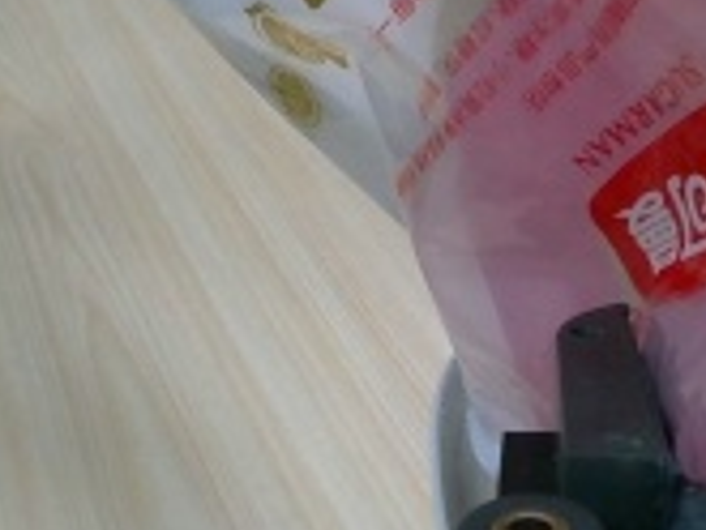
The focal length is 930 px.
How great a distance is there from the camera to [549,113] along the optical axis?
0.393ft

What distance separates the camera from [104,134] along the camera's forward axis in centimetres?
44.1

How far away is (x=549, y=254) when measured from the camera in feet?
0.462

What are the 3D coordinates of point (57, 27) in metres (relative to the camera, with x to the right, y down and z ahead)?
(-0.140, -0.116, 0.507)

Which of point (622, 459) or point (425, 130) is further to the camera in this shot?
point (425, 130)

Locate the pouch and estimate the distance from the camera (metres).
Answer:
[661, 177], 0.098 metres

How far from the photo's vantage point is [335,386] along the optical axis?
31.7 centimetres

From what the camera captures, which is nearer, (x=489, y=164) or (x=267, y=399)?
(x=489, y=164)

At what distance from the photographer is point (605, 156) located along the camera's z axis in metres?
0.111

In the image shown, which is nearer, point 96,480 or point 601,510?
point 601,510

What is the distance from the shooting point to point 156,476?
31.6 cm

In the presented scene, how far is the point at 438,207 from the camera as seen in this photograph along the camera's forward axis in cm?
16.4

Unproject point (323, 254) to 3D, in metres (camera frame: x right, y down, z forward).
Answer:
(-0.010, -0.004, 0.358)

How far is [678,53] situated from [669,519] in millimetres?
45

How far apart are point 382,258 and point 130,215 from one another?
0.370 feet

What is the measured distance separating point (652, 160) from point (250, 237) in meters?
0.284

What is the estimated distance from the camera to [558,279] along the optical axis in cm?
14.2

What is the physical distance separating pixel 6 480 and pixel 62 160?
156 mm
